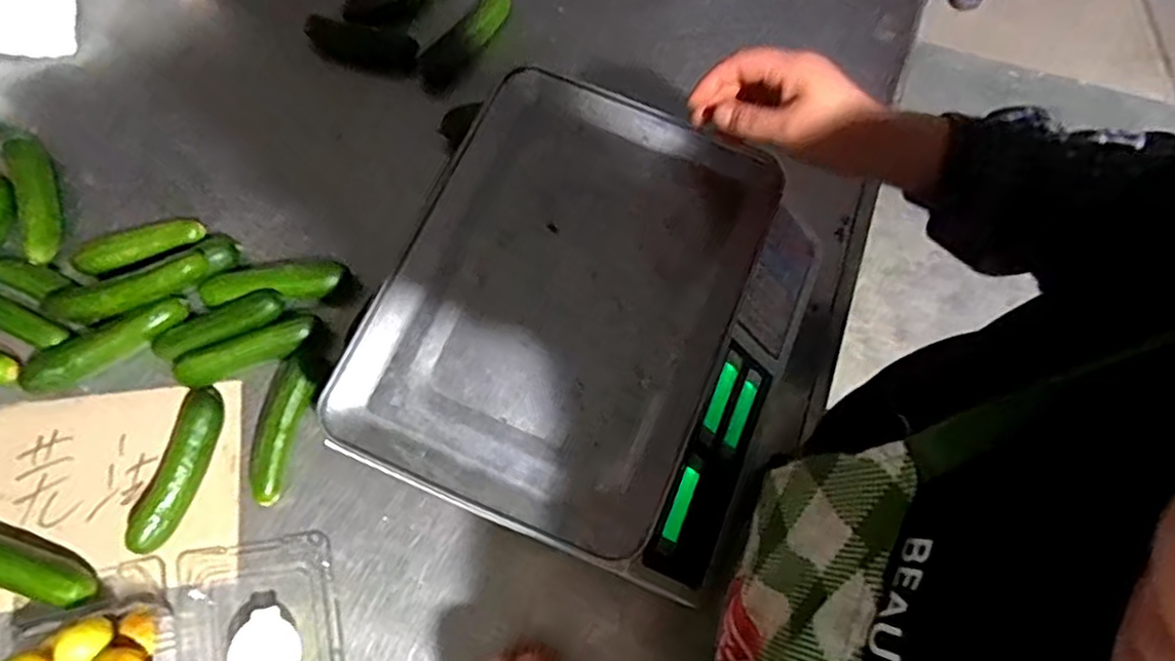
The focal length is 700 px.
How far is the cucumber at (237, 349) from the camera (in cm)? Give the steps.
Endpoints: (173, 376), (317, 326)
True size ≈ 12.9 cm
Size in the image = √((317 - 173)² + (376 - 326)²) = 152 px
Distance from the camera = focal length × true size / size in the image = 700 × 12.9 / 152 = 59.4 cm
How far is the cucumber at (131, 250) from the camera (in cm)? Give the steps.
Endpoints: (71, 266), (203, 223)
True size ≈ 12.5 cm
Size in the image = √((203 - 71)² + (266 - 223)²) = 139 px
Distance from the camera = focal length × true size / size in the image = 700 × 12.5 / 139 = 62.9 cm
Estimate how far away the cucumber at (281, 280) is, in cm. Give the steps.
Endpoints: (198, 287), (344, 279)
True size ≈ 13.0 cm
Size in the image = √((344 - 198)² + (287 - 279)²) = 146 px
Distance from the camera = focal length × true size / size in the image = 700 × 13.0 / 146 = 62.3 cm
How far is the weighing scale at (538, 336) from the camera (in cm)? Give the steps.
Endpoints: (677, 119), (493, 523)
True size ≈ 35.7 cm
Size in the image = √((677 - 493)² + (523 - 119)²) = 444 px
Distance from the camera = focal length × true size / size in the image = 700 × 35.7 / 444 = 56.3 cm
